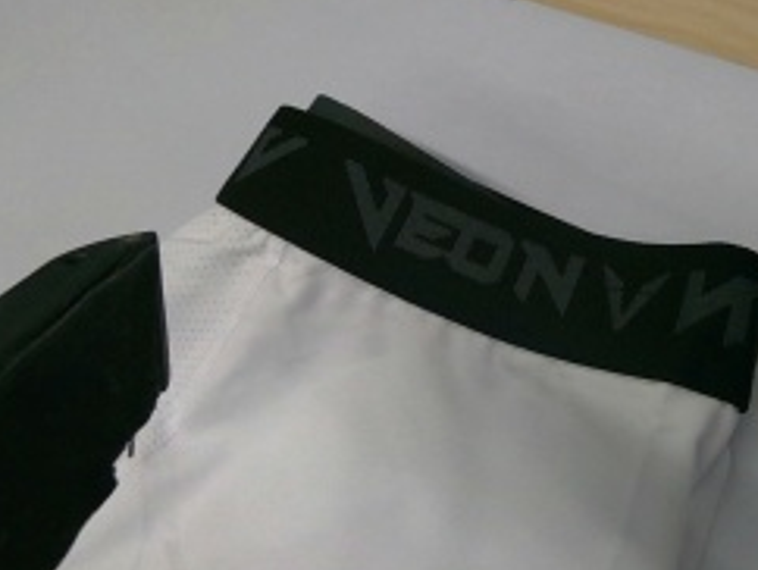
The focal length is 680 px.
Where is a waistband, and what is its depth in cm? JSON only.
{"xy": [634, 308], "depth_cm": 16.1}
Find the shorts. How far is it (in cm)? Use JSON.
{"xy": [455, 399], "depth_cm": 17.1}
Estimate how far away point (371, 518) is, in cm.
17.2
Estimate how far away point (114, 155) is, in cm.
28.9
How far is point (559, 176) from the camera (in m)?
0.224
